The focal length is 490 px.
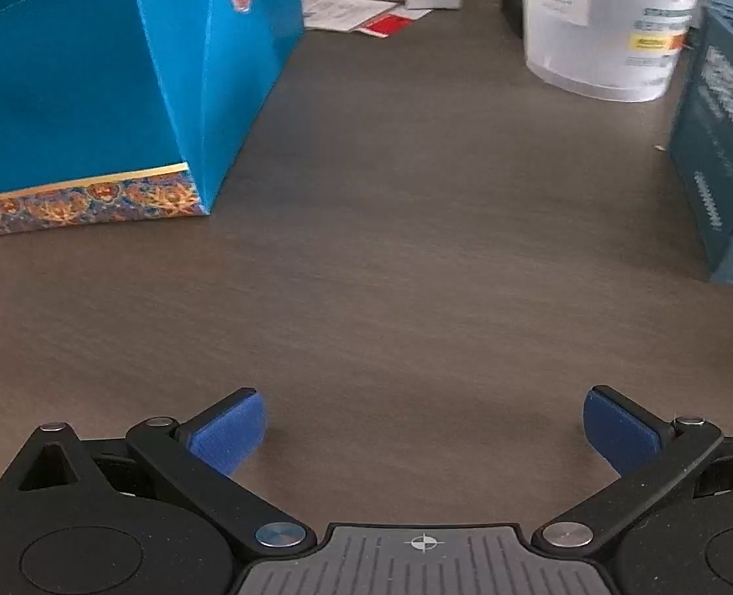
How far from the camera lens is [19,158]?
0.209m

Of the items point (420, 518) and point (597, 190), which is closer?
point (420, 518)

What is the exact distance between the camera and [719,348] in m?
0.159

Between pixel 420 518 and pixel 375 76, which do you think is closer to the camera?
pixel 420 518

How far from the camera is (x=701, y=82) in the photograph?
0.625ft

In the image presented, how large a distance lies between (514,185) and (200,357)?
16.9 centimetres

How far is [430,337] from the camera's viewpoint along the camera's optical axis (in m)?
0.182

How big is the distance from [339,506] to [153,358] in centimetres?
9.8

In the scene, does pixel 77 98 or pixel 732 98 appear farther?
pixel 77 98

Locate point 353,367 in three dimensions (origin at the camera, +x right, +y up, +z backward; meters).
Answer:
(-0.005, -0.025, -0.177)

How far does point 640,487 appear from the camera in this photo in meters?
0.069

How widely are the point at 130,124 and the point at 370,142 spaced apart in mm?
134

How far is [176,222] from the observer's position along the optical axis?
0.795 ft

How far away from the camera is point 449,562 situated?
0.183 ft

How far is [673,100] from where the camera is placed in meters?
0.279

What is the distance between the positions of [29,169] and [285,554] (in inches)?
9.97

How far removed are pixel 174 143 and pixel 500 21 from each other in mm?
337

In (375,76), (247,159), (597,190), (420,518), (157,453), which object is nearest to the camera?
(157,453)

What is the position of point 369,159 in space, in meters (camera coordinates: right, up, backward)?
(0.001, 0.075, -0.260)

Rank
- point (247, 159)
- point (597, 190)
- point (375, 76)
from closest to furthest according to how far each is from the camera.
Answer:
1. point (597, 190)
2. point (247, 159)
3. point (375, 76)

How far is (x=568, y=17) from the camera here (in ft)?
0.837

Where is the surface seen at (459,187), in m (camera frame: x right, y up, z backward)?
(0.045, 0.054, -0.236)

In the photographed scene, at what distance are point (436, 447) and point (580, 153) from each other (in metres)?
0.187
